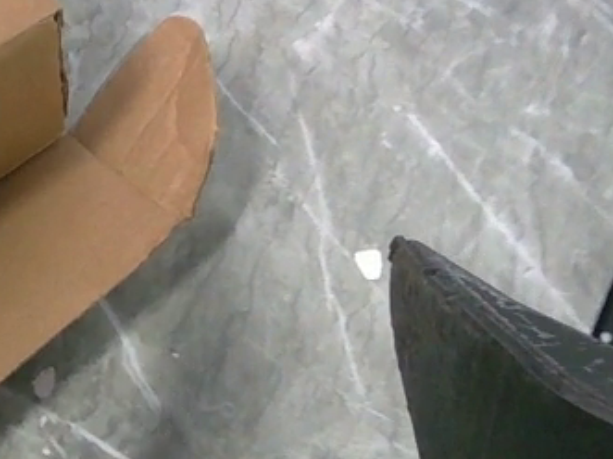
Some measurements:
1. checking depth order, point (21, 339) or point (199, 4) nearer the camera?
Point (21, 339).
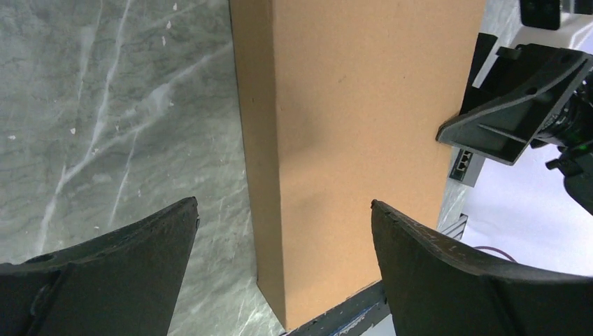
2. checking depth order, point (398, 96) or point (238, 245) nearer the camera?
Point (398, 96).
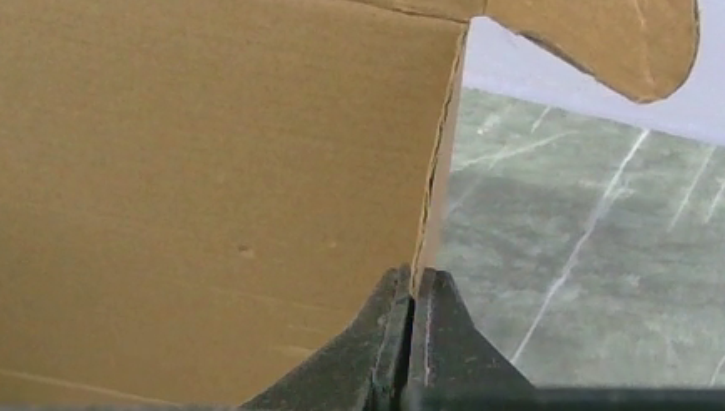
3. checking depth order, point (39, 263) or point (323, 99) nearer the camera?
Point (323, 99).
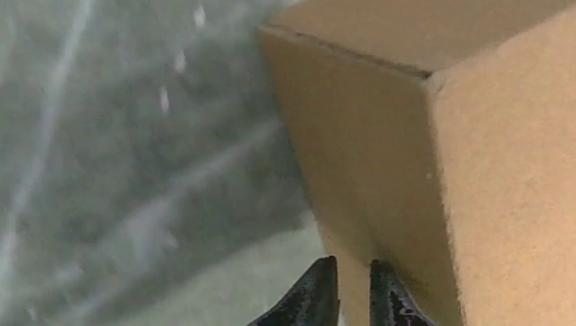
4. checking depth order, point (221, 256) or point (153, 100) nearer the camera?
Point (153, 100).
